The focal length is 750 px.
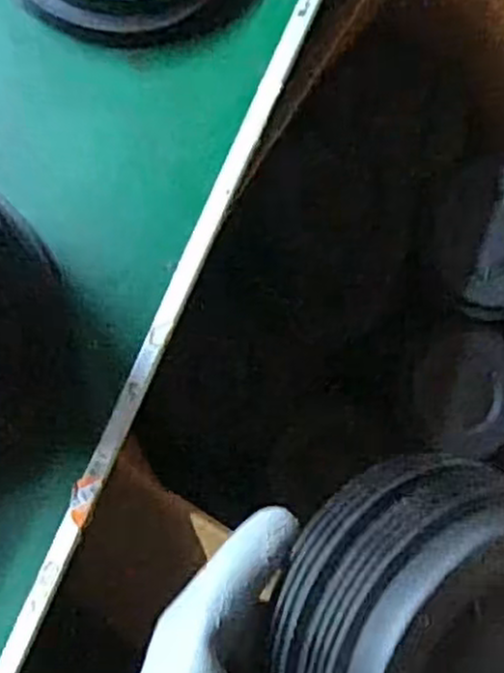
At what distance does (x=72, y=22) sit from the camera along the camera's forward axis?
389 mm

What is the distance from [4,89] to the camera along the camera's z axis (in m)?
0.384

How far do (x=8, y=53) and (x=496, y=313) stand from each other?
0.403 meters

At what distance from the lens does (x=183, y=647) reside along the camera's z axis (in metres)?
0.201

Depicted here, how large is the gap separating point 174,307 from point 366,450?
295mm

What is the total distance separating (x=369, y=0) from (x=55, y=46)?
0.703ft

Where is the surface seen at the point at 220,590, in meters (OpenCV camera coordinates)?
(-0.009, 0.073, 0.207)

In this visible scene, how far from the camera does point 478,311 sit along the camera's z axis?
0.612 metres

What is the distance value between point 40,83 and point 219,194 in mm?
98

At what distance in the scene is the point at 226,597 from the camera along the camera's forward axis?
0.680 ft

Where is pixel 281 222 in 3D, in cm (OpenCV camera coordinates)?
(2.3, -8.1, 58.3)

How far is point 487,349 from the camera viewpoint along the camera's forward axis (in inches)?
24.51

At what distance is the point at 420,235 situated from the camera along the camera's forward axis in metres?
0.600

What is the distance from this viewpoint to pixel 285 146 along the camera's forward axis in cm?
57.1

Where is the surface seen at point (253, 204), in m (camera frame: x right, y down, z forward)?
(0.002, -0.092, 0.574)

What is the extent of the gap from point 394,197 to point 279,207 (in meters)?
0.090

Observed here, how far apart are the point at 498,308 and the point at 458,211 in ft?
0.279

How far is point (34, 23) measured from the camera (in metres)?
0.389
